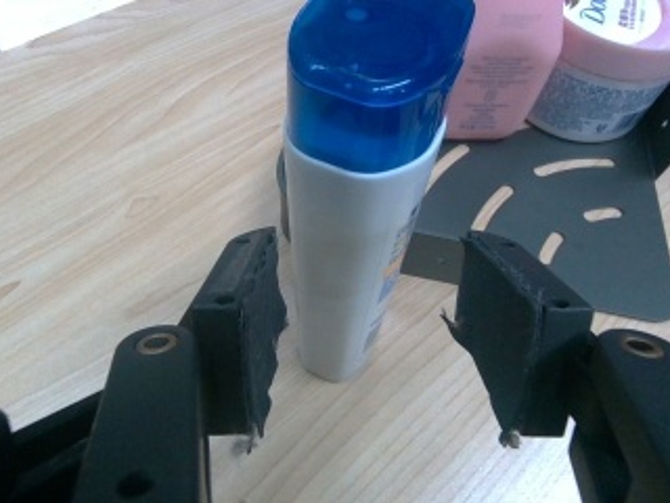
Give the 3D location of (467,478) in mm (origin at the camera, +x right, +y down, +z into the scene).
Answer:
(57, 98, 196)

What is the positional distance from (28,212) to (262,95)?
16.4 centimetres

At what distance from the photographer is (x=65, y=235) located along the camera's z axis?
25.0cm

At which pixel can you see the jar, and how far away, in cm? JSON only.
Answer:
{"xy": [618, 63], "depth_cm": 25.1}

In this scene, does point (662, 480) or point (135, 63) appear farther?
point (135, 63)

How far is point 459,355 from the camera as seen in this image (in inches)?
8.85

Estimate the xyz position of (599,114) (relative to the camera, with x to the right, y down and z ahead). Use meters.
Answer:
(0.162, -0.084, 0.279)

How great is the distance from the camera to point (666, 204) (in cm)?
28.1

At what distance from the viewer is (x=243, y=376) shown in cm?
7.8

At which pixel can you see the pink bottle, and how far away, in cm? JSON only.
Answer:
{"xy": [509, 72], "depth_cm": 24.6}

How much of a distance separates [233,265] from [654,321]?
24.0cm

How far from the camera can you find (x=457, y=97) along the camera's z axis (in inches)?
10.23

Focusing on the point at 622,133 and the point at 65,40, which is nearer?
the point at 622,133

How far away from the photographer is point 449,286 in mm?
245

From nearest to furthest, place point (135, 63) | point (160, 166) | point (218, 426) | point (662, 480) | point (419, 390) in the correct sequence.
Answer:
point (662, 480) < point (218, 426) < point (419, 390) < point (160, 166) < point (135, 63)

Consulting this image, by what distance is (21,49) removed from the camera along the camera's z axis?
1.088 ft

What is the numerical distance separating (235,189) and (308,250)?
0.593ft

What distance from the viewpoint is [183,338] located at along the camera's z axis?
0.071 metres

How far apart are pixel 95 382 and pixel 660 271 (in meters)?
0.300
